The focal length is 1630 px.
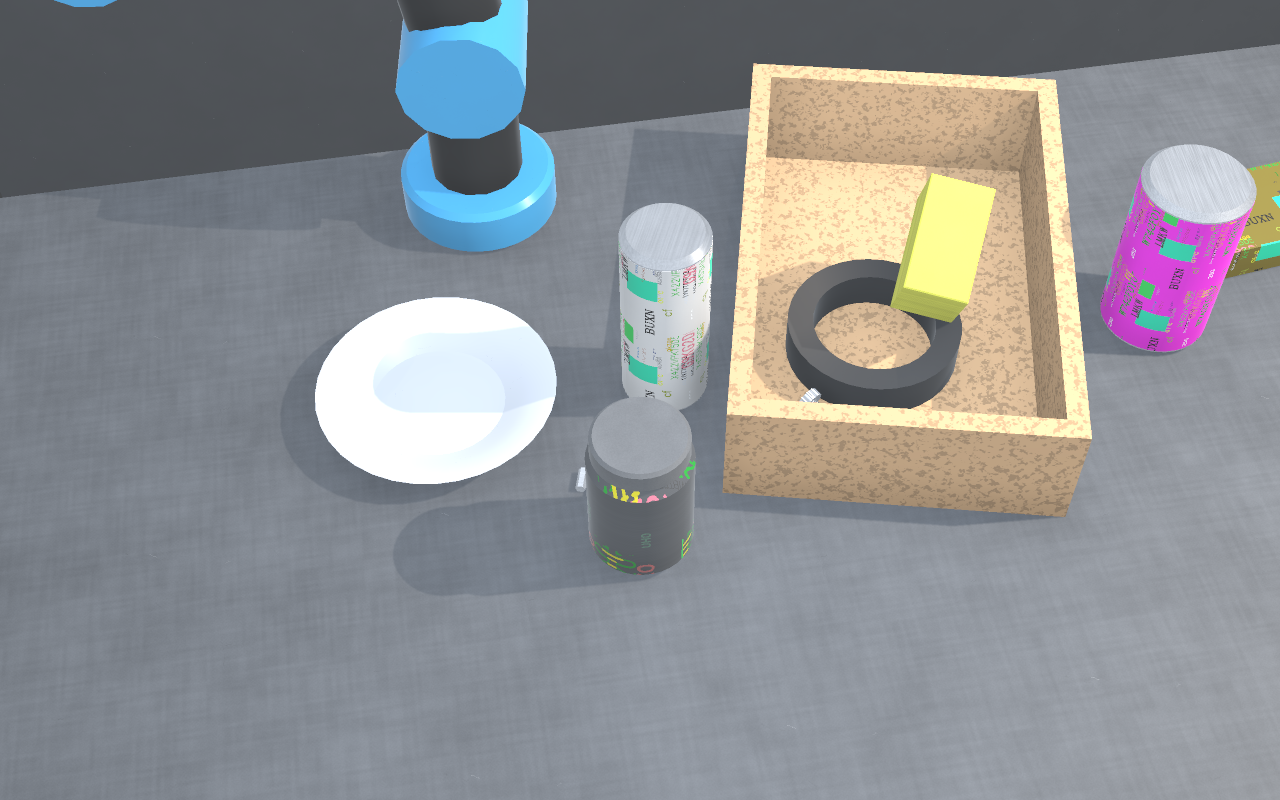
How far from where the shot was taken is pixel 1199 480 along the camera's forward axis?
964 millimetres

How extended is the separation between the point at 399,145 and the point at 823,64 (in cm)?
42.1

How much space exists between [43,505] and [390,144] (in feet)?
2.297

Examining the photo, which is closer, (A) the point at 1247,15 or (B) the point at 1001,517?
(B) the point at 1001,517

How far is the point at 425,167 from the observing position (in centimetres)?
108.7

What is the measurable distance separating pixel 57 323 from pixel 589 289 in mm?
344

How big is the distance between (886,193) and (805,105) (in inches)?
3.25

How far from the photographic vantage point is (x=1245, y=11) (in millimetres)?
1631

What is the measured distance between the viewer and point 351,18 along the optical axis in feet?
4.779

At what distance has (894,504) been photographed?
37.57 inches

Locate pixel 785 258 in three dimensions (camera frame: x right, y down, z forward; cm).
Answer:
(9.6, -9.4, 107.6)

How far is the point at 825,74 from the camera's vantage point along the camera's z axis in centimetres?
108.2

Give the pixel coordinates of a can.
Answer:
[665,303]

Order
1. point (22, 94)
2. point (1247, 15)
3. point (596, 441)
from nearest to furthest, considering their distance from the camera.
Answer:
1. point (596, 441)
2. point (22, 94)
3. point (1247, 15)

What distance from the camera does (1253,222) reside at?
1061 millimetres

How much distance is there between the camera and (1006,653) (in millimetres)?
892

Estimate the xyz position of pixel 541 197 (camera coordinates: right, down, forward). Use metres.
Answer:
(-0.065, -0.134, 1.076)

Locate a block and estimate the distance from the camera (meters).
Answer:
(943, 248), 0.953 meters

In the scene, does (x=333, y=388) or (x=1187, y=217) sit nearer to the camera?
(x=1187, y=217)
